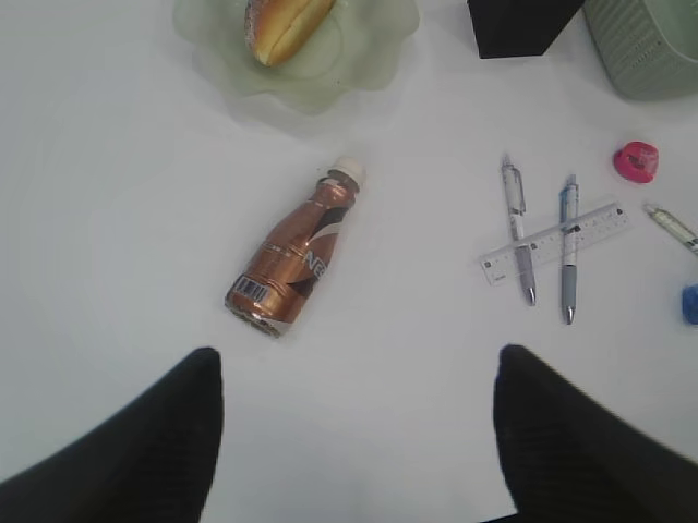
longest dimension the coffee
Reply in plain English.
Answer: The longest visible dimension of the coffee is 16.2 cm.
how wide would u say the coffee is
Reply in plain English.
Answer: From the image, the width of the coffee is estimated at 5.3 cm.
